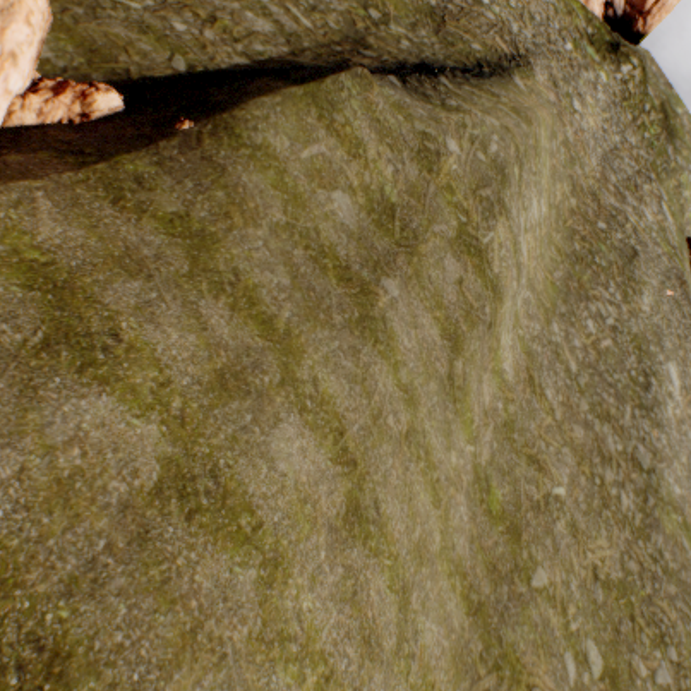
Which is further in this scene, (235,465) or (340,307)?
(340,307)

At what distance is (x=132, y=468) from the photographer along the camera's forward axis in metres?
9.47

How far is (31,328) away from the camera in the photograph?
31.8ft

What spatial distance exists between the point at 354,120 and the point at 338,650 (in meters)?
14.8

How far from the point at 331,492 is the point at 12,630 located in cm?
590

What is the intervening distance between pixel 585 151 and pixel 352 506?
117 feet

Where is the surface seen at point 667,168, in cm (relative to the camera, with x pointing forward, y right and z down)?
(4795, 2985, -1628)

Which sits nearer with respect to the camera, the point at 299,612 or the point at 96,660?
the point at 96,660

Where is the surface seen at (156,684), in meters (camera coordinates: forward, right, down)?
(8.30, -2.71, 4.97)

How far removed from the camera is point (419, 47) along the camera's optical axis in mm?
29731

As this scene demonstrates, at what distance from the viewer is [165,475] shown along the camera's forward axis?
9.75 m

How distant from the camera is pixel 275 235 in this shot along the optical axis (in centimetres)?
1399

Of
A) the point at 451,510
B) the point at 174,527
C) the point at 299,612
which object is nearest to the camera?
the point at 174,527

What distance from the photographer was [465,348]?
17.8 meters

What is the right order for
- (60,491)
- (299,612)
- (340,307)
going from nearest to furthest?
(60,491)
(299,612)
(340,307)

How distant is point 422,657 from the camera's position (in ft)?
43.4

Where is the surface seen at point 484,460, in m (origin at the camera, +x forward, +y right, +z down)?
(18.18, 4.77, 3.91)

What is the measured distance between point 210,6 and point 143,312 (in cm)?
1947

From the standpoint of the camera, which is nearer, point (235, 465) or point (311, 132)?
point (235, 465)

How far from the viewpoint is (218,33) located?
23372 millimetres

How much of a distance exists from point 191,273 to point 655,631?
71.1 ft

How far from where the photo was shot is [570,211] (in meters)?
33.0

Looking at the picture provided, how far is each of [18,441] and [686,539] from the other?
89.9 ft
